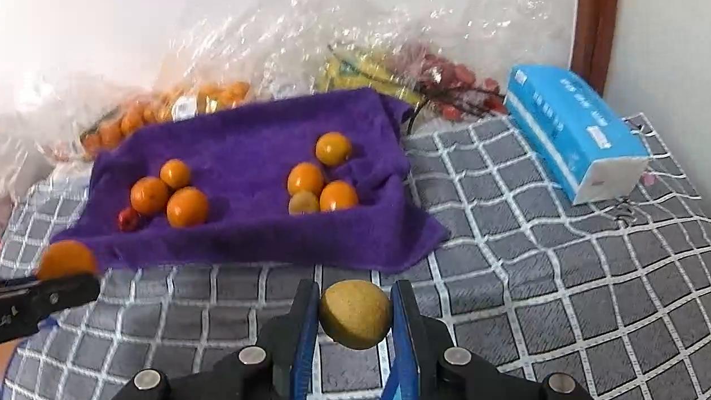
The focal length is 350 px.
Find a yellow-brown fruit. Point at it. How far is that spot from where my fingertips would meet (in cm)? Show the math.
Where the fingertips would meet: pixel (357, 298), depth ~ 12.9 cm
Yellow-brown fruit: pixel (355, 313), depth ~ 10.7 cm
Forward = object depth - fingertip depth = 10.7 - 12.9 = -2.2 cm
Right of the fingertips ~ -0.1 cm
Down from the fingertips ~ -0.1 cm
Straight-line distance = sqrt(forward**2 + right**2 + down**2) = sqrt((-2.2)**2 + (-0.1)**2 + (-0.1)**2) = 2.2 cm
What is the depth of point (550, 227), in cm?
25.0
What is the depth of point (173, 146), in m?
0.404
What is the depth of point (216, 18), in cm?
40.7
